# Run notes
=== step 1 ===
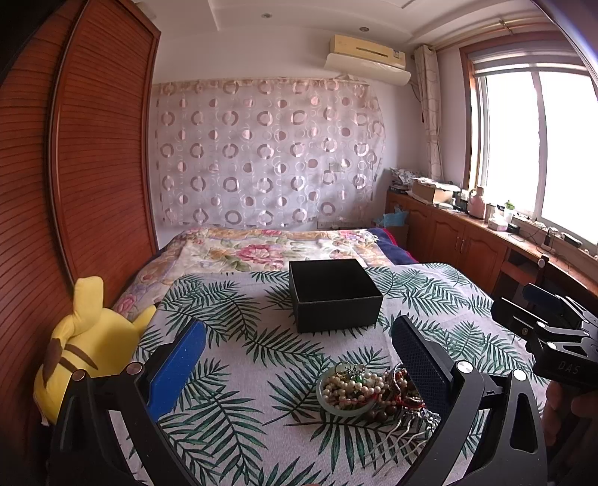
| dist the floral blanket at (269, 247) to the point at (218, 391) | 1.15 m. |
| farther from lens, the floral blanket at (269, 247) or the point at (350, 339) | The floral blanket at (269, 247). |
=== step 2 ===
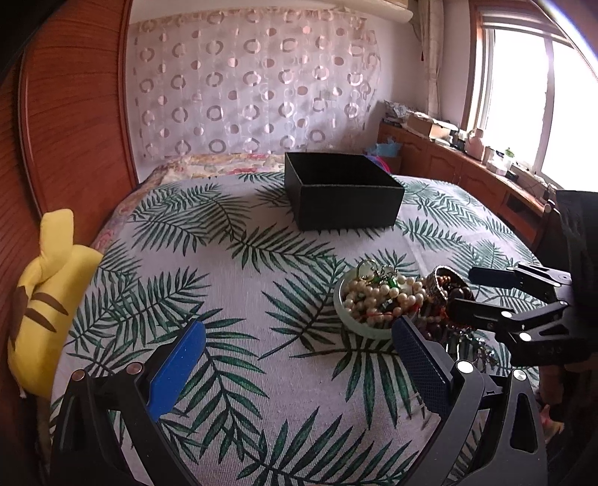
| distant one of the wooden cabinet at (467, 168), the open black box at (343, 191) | The wooden cabinet. |
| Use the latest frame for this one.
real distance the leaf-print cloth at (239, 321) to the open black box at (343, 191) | 0.16 m. |
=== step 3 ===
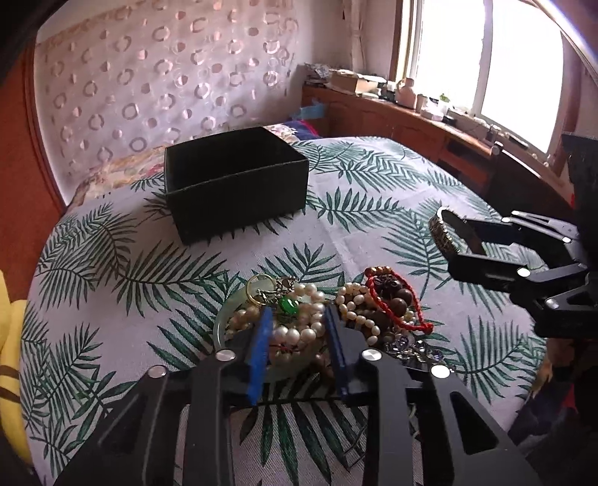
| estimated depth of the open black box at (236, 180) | 0.17 m. |
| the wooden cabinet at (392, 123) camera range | 1.24 m. |
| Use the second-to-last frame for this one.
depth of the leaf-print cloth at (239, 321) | 0.17 m. |
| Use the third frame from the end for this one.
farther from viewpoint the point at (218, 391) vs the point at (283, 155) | The point at (283, 155). |
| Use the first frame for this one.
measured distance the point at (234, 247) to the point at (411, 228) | 1.54 m. |
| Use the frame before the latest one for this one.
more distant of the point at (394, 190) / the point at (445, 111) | The point at (445, 111). |
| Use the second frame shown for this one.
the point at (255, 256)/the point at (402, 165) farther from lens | The point at (402, 165). |
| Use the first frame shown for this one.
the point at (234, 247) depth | 1.33 m. |
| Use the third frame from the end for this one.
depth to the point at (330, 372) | 0.24 m. |
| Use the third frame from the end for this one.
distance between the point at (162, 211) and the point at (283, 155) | 1.33 m. |
